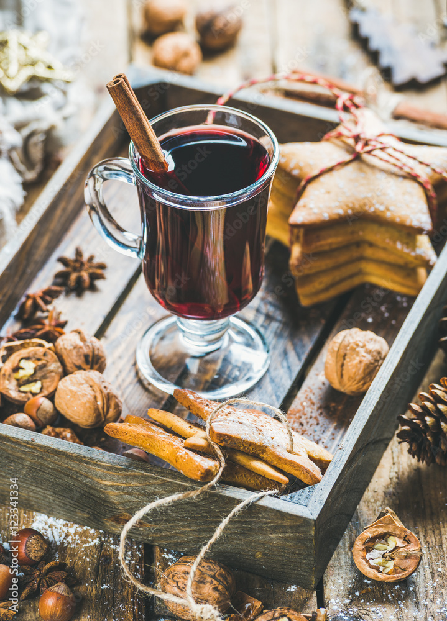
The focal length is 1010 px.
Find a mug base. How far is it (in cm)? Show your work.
Pixel: (203, 365)
Edges: (136, 358), (269, 360)
Apparent size = √((269 − 136)² + (360 − 358)²) = 133 px
True size ≈ 7.3 cm
Distance from the camera = focal length × true size / apparent size = 1010 × 7.3 / 133 = 55.4 cm
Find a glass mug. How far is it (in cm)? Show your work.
Pixel: (199, 247)
Edges: (196, 105), (201, 394)
Apparent size = √((201 − 196)² + (394 − 105)²) = 289 px
True size ≈ 14.4 cm
Distance from the camera = focal length × true size / apparent size = 1010 × 14.4 / 289 = 50.3 cm
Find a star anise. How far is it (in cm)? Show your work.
Pixel: (41, 328)
Edges: (7, 339), (66, 321)
Apparent size = √((66 − 7)² + (339 − 321)²) = 62 px
True size ≈ 3.3 cm
Distance from the camera = focal length × true size / apparent size = 1010 × 3.3 / 62 = 53.8 cm
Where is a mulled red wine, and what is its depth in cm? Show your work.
Pixel: (206, 237)
Edges: (198, 317), (215, 125)
Apparent size = √((215 − 198)² + (317 − 125)²) = 193 px
True size ≈ 9.5 cm
Distance from the camera = focal length × true size / apparent size = 1010 × 9.5 / 193 = 49.7 cm
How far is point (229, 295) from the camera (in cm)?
50.6
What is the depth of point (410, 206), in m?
0.551
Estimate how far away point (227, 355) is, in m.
0.563
